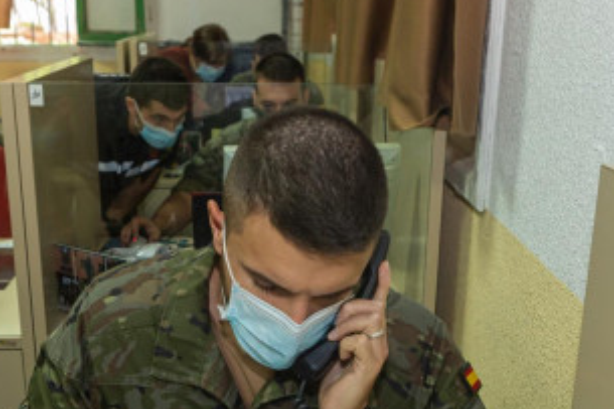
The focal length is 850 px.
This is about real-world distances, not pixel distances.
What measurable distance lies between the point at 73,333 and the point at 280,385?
297 millimetres

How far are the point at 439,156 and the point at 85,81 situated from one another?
1059 millimetres

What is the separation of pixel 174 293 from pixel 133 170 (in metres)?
1.57

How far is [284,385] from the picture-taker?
3.63 feet

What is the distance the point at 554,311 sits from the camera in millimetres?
1284

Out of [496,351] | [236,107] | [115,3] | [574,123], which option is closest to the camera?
[574,123]

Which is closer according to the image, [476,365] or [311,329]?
[311,329]

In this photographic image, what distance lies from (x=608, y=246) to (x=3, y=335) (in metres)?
1.57

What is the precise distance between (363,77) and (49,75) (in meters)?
0.87

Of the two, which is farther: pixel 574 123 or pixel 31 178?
pixel 31 178

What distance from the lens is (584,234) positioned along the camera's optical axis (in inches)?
46.4

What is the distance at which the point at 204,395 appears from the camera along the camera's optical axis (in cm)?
113

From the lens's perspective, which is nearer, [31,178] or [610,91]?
[610,91]

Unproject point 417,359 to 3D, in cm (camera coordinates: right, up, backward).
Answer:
(15, -21, -115)

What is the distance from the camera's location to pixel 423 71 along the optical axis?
179 cm

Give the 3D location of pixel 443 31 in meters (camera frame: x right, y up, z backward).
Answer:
(0.28, 0.35, -1.80)

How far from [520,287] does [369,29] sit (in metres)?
1.10

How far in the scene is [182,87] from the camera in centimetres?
255

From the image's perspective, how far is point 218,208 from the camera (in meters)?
1.12

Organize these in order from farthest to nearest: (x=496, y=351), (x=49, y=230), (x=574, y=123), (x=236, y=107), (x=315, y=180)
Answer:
(x=236, y=107)
(x=49, y=230)
(x=496, y=351)
(x=574, y=123)
(x=315, y=180)

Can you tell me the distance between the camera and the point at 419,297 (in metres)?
2.06

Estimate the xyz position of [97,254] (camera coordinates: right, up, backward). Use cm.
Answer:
(-52, -13, -210)

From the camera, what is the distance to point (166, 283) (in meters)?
1.20
